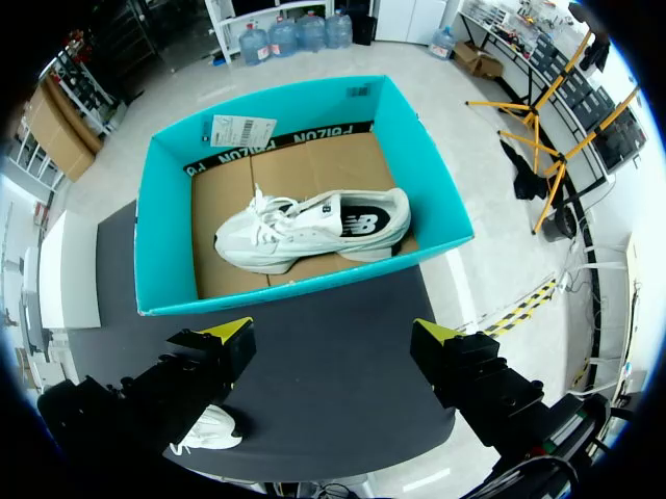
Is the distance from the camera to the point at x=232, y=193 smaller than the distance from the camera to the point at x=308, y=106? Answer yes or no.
no
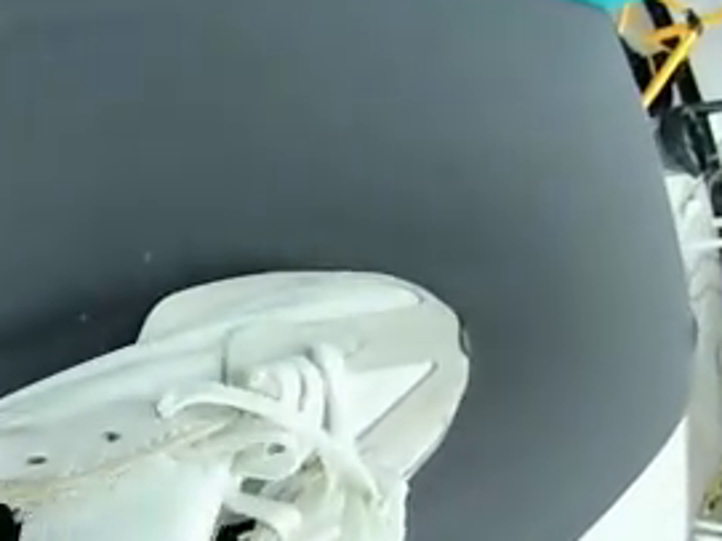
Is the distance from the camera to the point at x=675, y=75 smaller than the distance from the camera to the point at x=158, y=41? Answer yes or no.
no
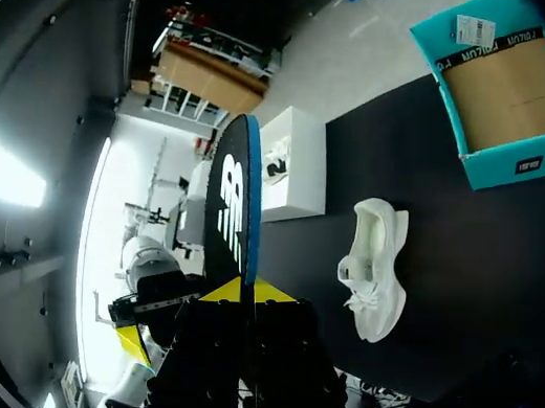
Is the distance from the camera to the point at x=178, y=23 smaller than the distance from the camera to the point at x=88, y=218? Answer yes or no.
yes
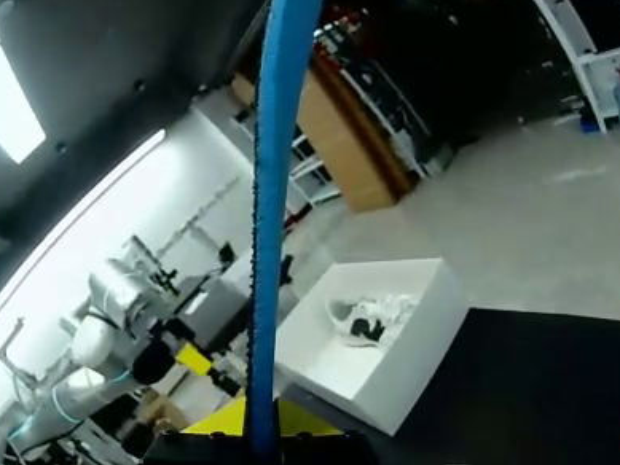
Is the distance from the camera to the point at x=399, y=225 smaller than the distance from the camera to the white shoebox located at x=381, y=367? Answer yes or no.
no
